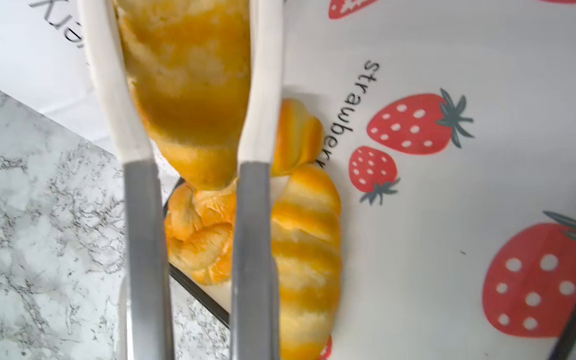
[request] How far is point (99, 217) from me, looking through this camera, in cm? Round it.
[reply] 32
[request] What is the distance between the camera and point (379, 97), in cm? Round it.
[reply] 28
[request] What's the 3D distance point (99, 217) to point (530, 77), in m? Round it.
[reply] 0.39
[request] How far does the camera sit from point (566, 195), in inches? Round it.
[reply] 9
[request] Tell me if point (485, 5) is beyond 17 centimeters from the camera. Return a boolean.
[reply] True
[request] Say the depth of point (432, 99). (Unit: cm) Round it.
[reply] 27
